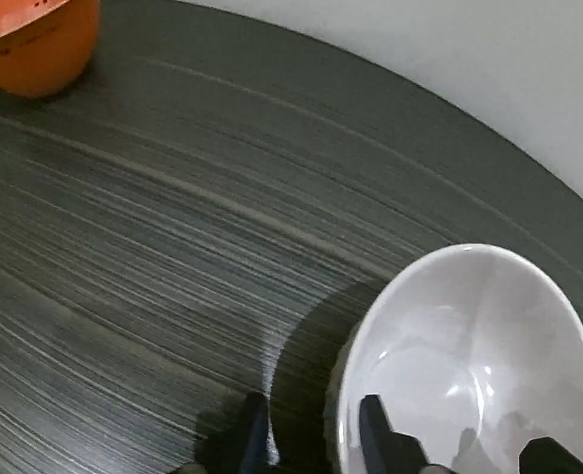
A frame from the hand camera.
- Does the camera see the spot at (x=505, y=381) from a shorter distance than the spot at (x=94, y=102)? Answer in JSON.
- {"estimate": true}
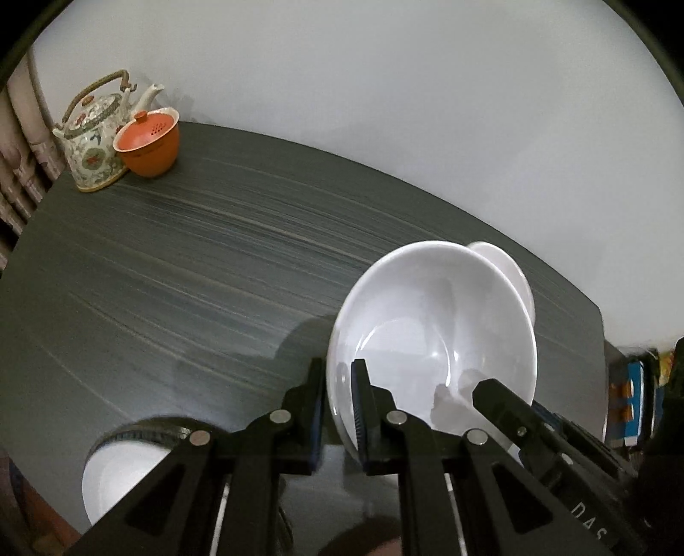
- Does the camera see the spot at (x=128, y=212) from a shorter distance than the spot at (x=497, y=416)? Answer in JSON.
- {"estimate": false}
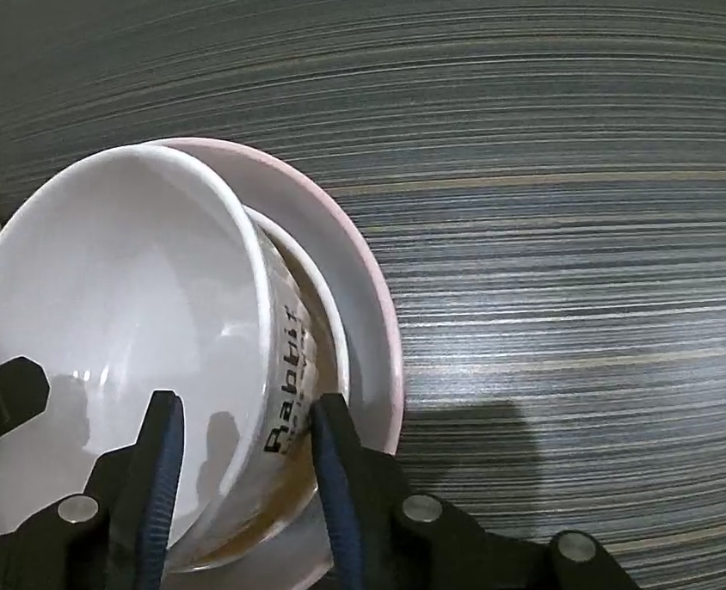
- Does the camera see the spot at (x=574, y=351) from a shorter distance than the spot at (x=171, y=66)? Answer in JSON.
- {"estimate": true}
